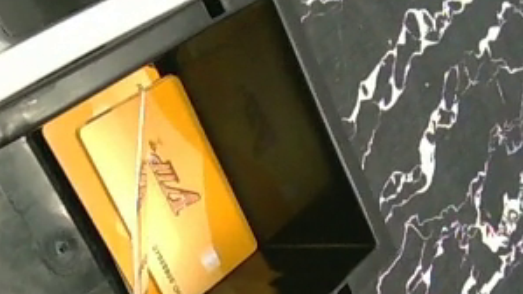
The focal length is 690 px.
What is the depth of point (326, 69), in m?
0.36
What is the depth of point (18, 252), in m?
0.26
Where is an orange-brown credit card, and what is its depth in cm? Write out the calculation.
Pixel: (198, 235)
Opposite edges: (127, 102), (217, 282)
Size in the image = √((217 - 127)² + (282 - 102)²) = 201 px
Real size ≈ 8.5 cm
Depth = focal length × real size / size in the image = 690 × 8.5 / 201 = 29.2 cm
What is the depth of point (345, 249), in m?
0.27
